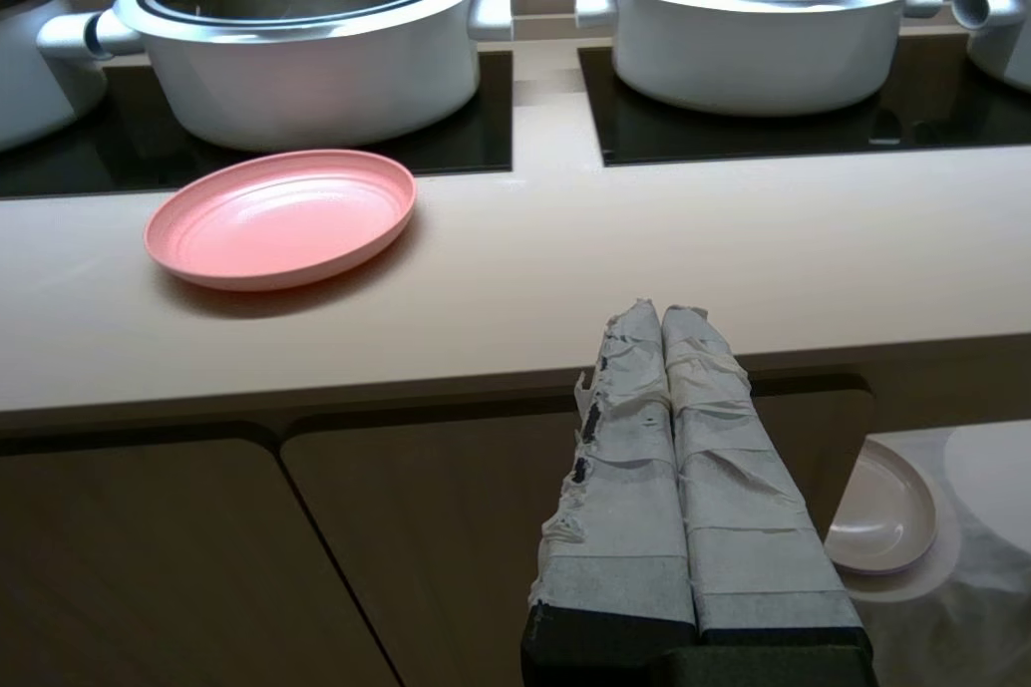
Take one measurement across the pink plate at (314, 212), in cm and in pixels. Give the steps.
Physical span ~ 19.3 cm
Edge pixels: (150, 254), (415, 188)
Span in the image = sqrt((415 - 150)**2 + (254 - 188)**2) = 273 px
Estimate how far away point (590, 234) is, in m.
0.511
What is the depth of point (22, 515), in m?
0.431
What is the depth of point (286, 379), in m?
0.390
